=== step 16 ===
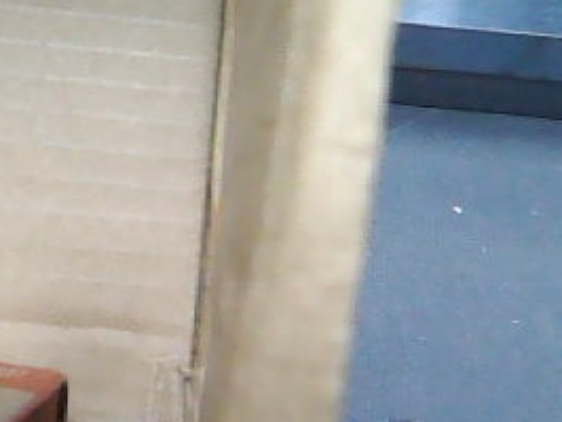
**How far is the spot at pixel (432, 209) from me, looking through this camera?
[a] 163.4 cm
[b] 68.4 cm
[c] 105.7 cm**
b

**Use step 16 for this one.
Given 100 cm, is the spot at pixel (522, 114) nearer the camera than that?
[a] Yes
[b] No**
a

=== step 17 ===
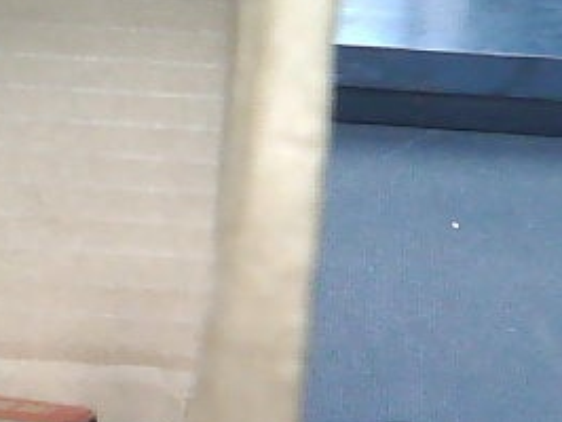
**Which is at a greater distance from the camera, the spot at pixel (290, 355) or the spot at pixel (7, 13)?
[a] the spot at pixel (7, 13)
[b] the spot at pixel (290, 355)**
a

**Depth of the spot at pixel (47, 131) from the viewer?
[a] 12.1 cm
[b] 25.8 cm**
b

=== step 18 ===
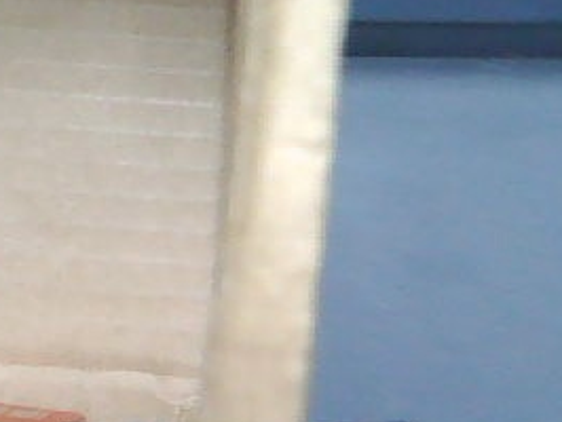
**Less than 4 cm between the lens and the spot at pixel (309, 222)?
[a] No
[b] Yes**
a

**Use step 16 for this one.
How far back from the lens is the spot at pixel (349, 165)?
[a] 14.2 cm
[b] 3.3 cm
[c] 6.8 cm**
c

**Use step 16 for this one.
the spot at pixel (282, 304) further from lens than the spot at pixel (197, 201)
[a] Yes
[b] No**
b

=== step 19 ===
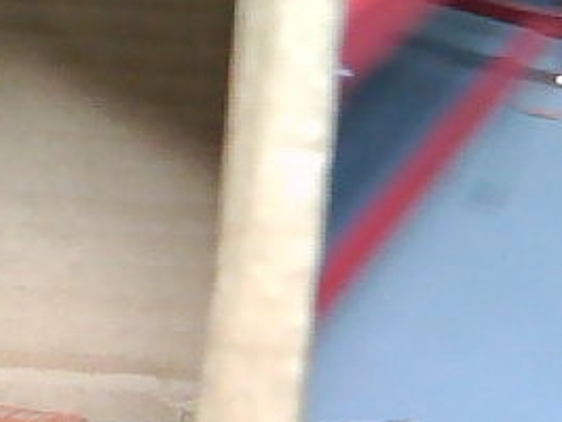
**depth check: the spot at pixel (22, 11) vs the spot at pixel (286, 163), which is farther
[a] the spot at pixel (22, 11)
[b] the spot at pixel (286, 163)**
a

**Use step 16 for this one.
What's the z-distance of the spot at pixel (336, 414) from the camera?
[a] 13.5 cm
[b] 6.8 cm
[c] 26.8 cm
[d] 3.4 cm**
b

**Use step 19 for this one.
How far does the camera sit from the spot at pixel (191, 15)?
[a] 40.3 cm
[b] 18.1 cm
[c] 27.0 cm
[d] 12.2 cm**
c

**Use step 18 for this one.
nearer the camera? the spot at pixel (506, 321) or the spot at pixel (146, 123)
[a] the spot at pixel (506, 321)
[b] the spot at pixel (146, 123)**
b

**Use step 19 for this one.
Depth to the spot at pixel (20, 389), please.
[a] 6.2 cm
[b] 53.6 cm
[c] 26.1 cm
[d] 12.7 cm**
c

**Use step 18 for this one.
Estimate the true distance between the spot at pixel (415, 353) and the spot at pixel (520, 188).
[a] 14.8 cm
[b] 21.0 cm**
a

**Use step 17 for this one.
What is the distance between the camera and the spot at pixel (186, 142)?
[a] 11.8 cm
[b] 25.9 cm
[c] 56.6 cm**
b

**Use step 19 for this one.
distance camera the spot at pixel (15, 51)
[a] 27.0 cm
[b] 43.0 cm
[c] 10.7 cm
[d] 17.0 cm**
a

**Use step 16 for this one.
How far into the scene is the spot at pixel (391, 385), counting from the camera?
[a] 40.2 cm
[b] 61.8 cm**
b

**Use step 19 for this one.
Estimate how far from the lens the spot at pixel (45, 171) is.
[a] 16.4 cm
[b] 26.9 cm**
b

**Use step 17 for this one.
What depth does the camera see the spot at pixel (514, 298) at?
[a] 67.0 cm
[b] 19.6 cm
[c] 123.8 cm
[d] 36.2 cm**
a

